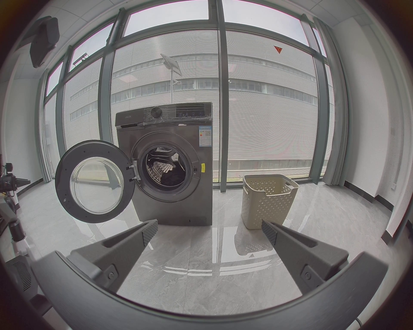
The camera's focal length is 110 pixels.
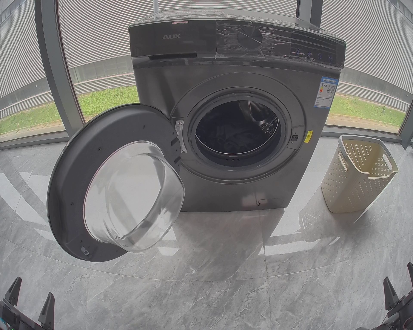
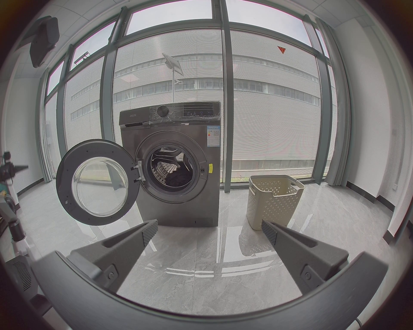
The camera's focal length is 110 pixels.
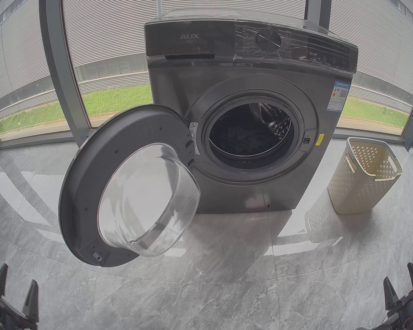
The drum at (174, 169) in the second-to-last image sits 65.4 cm from the camera.
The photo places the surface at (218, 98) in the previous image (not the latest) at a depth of 108.7 cm.
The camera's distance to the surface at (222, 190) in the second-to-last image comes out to 130.7 cm.
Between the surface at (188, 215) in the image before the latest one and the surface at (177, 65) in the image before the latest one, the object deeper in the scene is the surface at (177, 65) in the image before the latest one.
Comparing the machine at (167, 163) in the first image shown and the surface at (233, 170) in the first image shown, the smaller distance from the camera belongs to the machine at (167, 163) in the first image shown.
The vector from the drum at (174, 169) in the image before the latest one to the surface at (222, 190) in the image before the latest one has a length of 80.3 cm.
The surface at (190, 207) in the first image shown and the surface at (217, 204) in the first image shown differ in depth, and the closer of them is the surface at (190, 207) in the first image shown.
